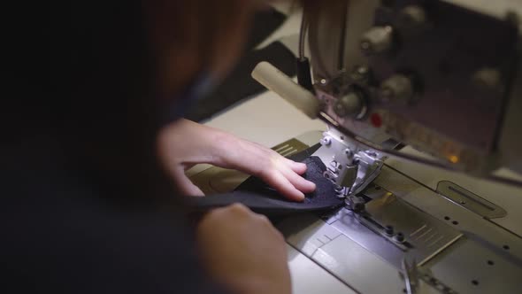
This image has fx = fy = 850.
Question: From the viewpoint of this shot, is the surface at (331,235) under 400 mm away?
A. No
B. Yes
Answer: A

Question: how much further back is the dark gray fabric at (275,199) compared to the surface at (29,193)
A. 246 mm
B. 138 mm
C. 43 mm
D. 77 mm
Answer: A

Question: what's the real distance the metal lever at (287,88) to the metal knob at (396,88)
A. 1449 mm
B. 137 mm
C. 661 mm
D. 301 mm
Answer: B

Question: whether the surface at (162,92) is farther from the viewer than the surface at (310,11)
A. No
B. Yes
Answer: A

Question: Can you tell how far the metal knob at (396,88) is from the camera?
A. 290 mm
B. 462 mm
C. 736 mm
Answer: C

Question: The metal lever — depth?
A. 412 mm
B. 838 mm
Answer: B

